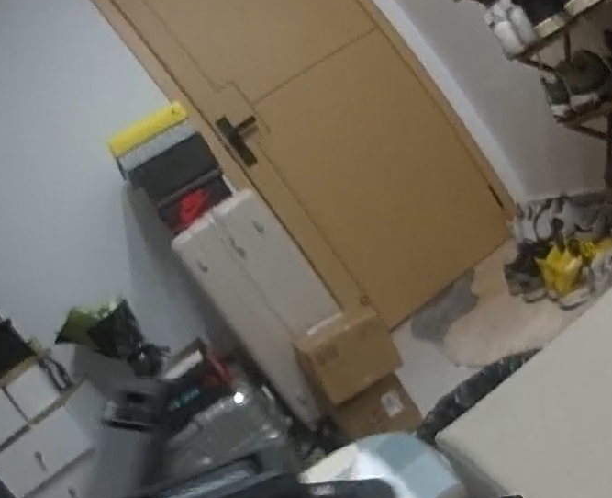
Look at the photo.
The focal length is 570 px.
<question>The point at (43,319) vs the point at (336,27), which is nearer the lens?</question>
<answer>The point at (43,319)</answer>
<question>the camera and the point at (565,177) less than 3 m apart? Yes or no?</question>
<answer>Yes</answer>
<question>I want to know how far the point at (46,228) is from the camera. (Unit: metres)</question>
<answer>~1.82 m</answer>
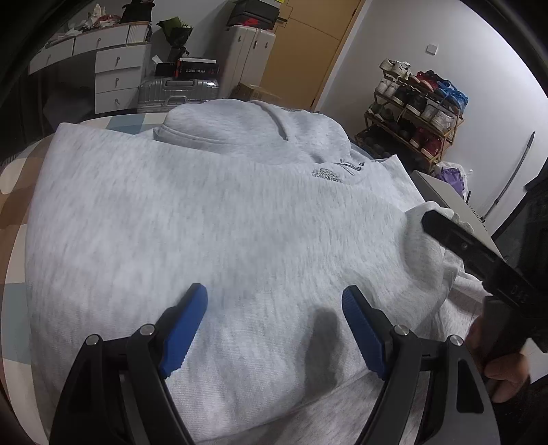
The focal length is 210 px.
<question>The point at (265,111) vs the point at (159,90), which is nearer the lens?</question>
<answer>The point at (265,111)</answer>
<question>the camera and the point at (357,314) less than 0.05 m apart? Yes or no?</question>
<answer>No</answer>
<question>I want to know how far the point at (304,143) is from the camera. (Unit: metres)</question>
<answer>~0.27 m</answer>
